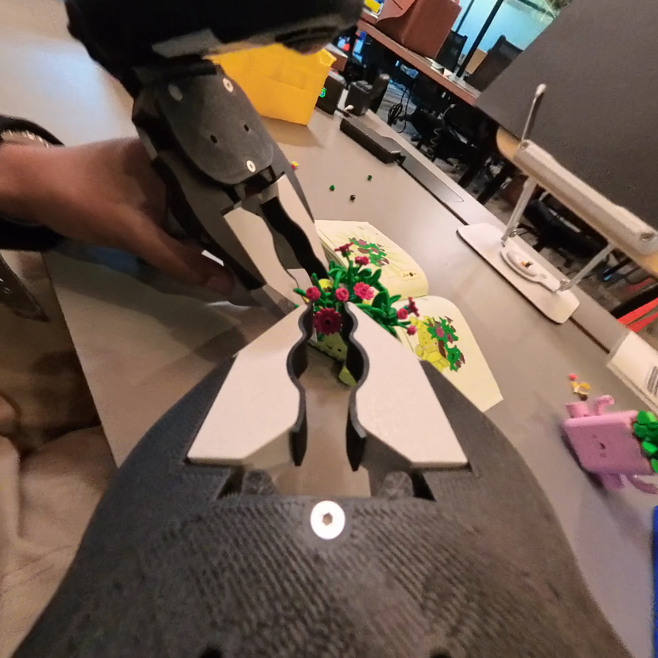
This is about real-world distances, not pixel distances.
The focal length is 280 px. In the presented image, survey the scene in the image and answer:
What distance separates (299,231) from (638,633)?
1.171 feet

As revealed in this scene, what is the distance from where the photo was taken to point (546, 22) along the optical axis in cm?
360.9

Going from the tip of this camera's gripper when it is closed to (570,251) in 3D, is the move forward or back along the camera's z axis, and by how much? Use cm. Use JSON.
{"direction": "forward", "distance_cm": 162.5}

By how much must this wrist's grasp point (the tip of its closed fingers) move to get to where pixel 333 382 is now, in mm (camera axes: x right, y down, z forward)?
(4, 55, 59)

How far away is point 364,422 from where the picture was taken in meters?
0.072

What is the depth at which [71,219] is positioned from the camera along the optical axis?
147 mm

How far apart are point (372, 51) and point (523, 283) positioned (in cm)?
234.2

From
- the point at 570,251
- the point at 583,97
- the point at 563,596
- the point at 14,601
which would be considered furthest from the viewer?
the point at 570,251

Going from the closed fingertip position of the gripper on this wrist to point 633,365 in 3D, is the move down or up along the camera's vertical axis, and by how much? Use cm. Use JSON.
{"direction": "down", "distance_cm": 7.3}

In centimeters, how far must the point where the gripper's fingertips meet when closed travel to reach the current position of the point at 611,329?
61.2

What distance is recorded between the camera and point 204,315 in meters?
0.203

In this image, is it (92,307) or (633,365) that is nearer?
(92,307)

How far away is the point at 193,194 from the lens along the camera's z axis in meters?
0.127

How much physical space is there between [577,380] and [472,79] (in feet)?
8.515

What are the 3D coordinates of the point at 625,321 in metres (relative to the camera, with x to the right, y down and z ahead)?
(1.773, -0.046, 1.648)

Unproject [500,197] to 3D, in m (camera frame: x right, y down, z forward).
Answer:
(2.119, -1.628, 3.411)

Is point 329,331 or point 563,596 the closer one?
point 563,596

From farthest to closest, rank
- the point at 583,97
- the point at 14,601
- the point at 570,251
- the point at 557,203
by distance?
the point at 557,203 > the point at 570,251 > the point at 583,97 > the point at 14,601

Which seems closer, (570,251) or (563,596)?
(563,596)

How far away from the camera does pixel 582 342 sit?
419 mm

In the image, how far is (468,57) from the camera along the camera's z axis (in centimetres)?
245.6

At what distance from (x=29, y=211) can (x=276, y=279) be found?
13.3 cm

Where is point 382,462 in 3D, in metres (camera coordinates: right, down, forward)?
(0.013, 0.034, 0.069)

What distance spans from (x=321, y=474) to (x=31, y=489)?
0.174 m

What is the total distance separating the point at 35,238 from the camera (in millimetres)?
176

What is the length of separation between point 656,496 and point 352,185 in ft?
1.688

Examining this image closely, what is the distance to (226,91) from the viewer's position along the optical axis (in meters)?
0.146
